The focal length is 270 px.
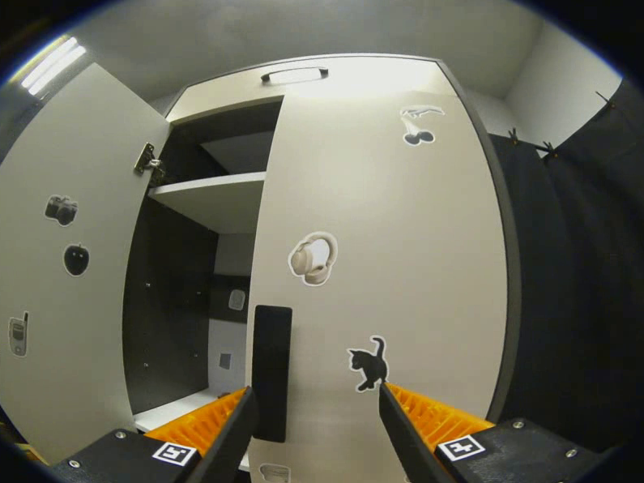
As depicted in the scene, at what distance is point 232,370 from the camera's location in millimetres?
502

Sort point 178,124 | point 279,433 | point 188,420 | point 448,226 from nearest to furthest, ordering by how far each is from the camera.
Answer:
point 188,420 → point 279,433 → point 448,226 → point 178,124

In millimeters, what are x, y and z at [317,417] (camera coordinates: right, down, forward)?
(-2, 188, 190)

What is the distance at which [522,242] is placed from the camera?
0.625 meters

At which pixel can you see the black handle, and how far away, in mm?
(271,373), 181 mm

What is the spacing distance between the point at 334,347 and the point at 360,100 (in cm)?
34.6

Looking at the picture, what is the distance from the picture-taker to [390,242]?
23.5 centimetres

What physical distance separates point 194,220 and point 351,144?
37.3 centimetres

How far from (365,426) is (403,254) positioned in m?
0.192

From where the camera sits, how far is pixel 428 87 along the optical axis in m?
0.304

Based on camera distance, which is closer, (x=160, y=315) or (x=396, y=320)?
(x=396, y=320)

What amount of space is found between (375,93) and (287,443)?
0.505 meters

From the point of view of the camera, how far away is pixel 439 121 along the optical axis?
0.276 m

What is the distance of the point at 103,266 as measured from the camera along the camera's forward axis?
25.4cm

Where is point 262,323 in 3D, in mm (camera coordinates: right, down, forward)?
(-49, 75, 196)

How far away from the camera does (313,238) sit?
24.8 centimetres

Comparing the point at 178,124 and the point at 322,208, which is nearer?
the point at 322,208

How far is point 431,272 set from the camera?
220mm
